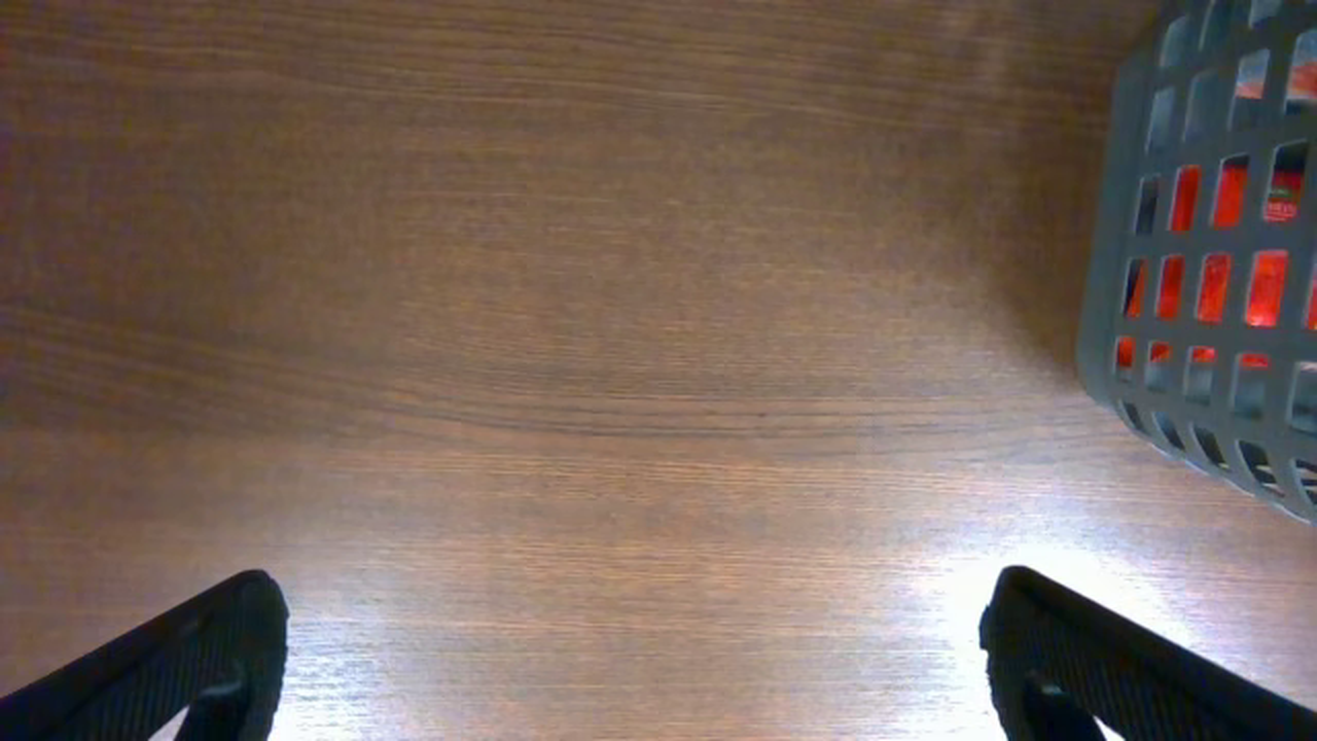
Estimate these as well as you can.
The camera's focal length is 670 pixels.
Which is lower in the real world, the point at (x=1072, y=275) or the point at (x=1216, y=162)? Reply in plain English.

It's the point at (x=1072, y=275).

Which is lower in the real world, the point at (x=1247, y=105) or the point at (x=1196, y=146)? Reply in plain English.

The point at (x=1196, y=146) is lower.

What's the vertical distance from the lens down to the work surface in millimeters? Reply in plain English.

The camera is at 340 millimeters.

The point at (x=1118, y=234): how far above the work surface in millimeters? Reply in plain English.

It's 20 millimeters up.

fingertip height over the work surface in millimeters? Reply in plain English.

I'd estimate 250 millimeters.

